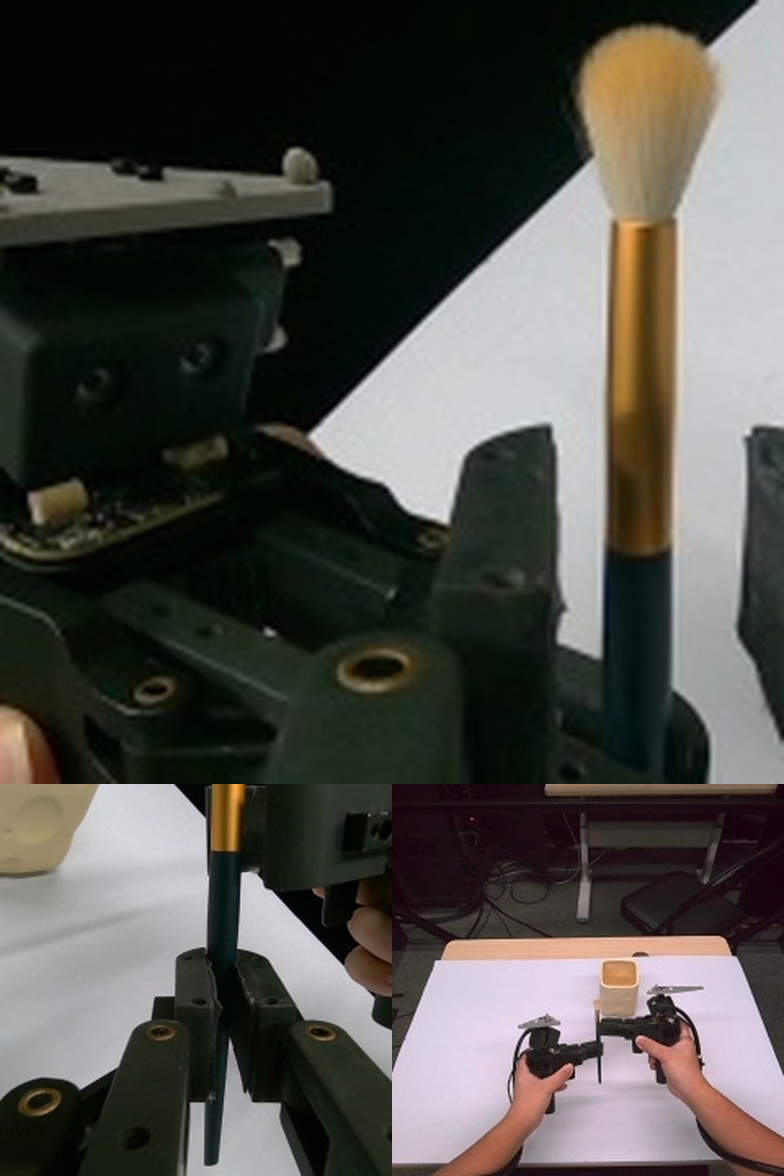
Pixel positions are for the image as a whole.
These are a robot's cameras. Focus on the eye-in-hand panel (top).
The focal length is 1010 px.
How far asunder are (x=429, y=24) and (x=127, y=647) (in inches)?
40.67

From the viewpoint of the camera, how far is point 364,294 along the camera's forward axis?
45.53 inches

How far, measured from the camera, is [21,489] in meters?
0.178

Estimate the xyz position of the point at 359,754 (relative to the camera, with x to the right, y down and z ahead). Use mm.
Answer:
(-2, 22, 62)

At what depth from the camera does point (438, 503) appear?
0.414 metres

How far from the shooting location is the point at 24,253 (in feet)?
0.565

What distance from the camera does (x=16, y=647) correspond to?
15.4 cm

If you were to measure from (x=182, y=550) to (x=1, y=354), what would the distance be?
4.1 cm

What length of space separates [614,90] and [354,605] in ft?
0.348

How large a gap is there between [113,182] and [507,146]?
1.022m

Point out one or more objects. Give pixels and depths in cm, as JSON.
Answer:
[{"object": "small brush", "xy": [642, 471], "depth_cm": 8.5}]

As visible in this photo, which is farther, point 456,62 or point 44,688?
point 456,62

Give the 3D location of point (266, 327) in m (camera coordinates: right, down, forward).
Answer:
(-0.021, -0.011, 0.187)

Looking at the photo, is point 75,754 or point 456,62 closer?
point 75,754

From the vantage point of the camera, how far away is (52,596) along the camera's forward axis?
0.155 m

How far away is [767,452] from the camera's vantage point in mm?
94

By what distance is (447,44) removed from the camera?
3.599ft

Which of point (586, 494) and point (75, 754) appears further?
point (586, 494)
